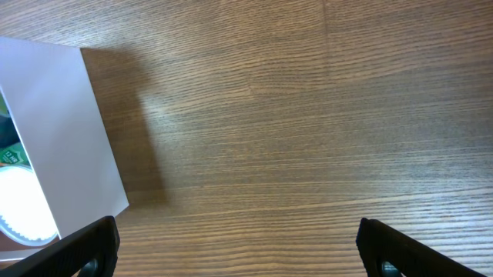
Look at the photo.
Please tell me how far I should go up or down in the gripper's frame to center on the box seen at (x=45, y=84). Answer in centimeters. up by 2.3 cm
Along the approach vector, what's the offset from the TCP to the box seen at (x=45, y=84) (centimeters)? around 14.7 cm
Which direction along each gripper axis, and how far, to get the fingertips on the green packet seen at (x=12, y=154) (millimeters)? left by 202 mm, down by 31 mm, forward by 117 mm
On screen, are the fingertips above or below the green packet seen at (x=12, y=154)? below
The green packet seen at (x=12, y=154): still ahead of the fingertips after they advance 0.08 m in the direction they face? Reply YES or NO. YES
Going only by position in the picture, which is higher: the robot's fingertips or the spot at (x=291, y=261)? the robot's fingertips
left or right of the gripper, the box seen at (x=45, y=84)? left
